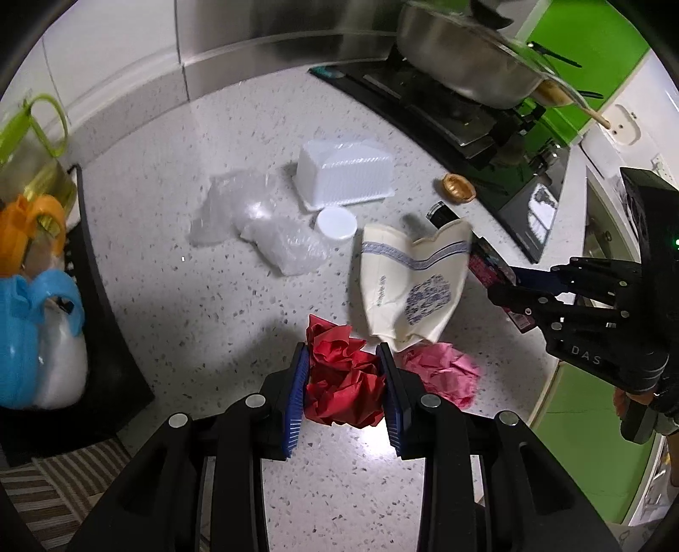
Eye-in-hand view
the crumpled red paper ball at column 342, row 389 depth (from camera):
9.8 centimetres
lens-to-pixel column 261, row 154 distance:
22.1 centimetres
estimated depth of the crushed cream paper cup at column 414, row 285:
18.7 centimetres
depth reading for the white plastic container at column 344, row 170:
18.1 centimetres
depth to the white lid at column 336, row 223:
19.5 centimetres
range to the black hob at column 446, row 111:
30.2 centimetres
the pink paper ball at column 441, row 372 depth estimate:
14.4 centimetres
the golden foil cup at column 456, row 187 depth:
24.7 centimetres
